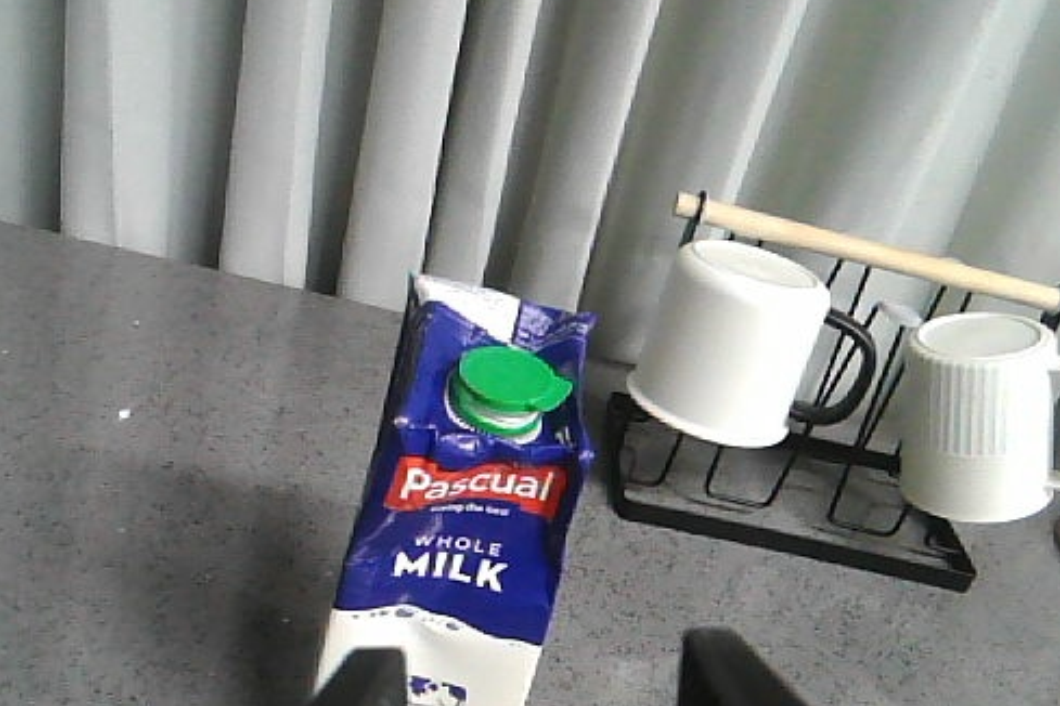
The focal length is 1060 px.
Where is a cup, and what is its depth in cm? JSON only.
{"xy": [974, 388], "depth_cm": 56.5}
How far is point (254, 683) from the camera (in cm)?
44.7
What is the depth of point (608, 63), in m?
0.69
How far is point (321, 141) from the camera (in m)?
0.72
